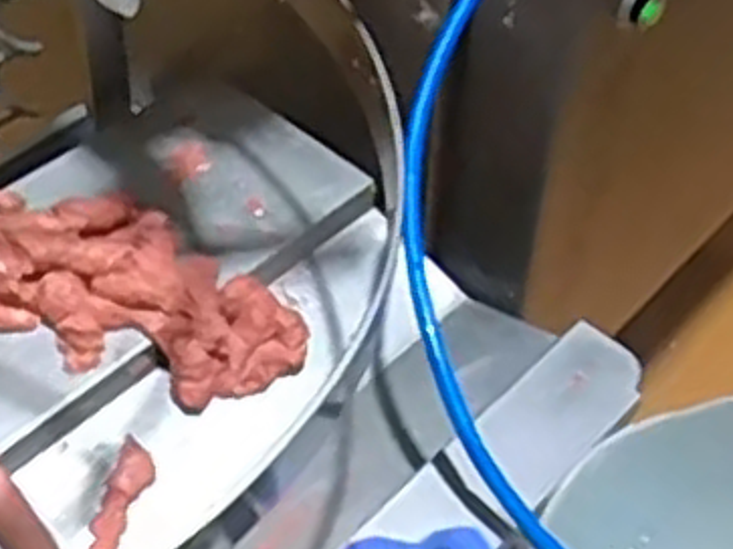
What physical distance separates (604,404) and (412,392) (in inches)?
5.70

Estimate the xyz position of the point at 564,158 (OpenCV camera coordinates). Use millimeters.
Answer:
(172, -100, 1065)

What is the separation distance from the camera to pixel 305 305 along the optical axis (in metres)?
0.95

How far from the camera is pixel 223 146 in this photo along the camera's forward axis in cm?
100.6

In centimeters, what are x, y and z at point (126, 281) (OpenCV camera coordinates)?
(-16.2, 0.4, 86.5)

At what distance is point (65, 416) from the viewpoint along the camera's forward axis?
869 mm

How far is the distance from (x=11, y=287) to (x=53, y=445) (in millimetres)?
111

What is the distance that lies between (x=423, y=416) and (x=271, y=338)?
12.1cm

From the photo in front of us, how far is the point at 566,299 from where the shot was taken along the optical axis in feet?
3.85

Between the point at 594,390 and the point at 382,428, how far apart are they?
159 millimetres

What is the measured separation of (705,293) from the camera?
5.914 ft

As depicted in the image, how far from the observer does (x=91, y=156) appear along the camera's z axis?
100.7 centimetres

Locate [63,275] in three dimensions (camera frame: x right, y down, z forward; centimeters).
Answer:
(-20.5, 0.0, 87.1)

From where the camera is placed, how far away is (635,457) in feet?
2.84

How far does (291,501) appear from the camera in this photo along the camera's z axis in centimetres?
84.1

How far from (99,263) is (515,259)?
16.83 inches

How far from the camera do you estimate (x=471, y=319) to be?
94.6cm
